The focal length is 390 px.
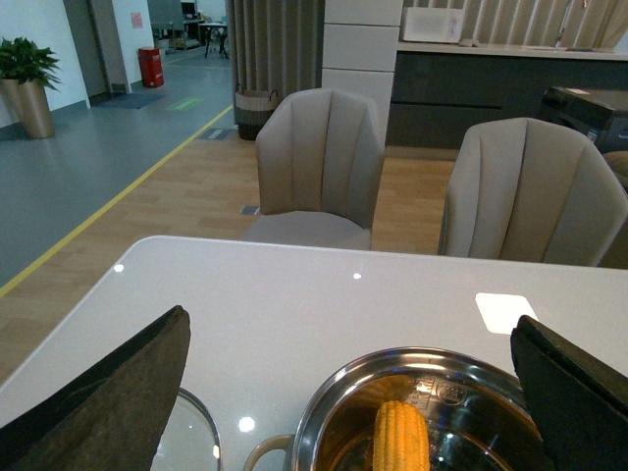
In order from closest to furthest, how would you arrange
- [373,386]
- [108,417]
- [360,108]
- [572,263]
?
[108,417] → [373,386] → [572,263] → [360,108]

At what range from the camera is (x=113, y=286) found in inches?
27.19

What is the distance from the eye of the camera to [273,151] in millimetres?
1433

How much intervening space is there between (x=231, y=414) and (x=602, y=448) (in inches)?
18.01

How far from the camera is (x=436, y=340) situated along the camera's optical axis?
58.7 cm

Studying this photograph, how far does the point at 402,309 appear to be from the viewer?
0.645 metres

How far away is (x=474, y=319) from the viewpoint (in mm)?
626

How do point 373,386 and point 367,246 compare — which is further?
point 367,246

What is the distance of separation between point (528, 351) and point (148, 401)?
0.283ft

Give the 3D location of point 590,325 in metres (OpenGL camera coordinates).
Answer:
(0.443, -0.134, -0.620)

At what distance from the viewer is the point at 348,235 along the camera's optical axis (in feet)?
4.691

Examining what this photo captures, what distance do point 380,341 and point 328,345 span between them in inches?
3.07

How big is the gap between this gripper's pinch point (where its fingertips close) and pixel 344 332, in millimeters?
512

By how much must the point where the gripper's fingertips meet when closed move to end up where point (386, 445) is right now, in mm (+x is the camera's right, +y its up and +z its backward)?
(55, -157, -236)

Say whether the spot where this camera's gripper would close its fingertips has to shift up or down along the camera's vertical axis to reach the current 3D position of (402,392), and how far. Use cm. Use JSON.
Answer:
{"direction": "down", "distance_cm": 12.4}

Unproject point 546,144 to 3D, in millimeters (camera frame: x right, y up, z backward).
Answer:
(668, 277, -1113)

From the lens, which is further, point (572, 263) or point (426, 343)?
point (572, 263)

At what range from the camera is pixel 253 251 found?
0.790 meters

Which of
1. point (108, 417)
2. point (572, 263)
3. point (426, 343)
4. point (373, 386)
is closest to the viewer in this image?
point (108, 417)

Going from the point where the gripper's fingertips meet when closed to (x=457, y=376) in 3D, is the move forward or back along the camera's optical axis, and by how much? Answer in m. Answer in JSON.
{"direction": "forward", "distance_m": 0.266}

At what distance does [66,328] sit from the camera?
59.4 centimetres

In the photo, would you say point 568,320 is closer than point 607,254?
Yes

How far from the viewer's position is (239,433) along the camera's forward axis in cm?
44.6

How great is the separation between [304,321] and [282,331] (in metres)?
0.041

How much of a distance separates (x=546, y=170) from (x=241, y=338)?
1.007 m

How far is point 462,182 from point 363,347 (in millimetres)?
708

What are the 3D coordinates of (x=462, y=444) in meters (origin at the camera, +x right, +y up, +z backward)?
(0.148, -0.201, -0.385)
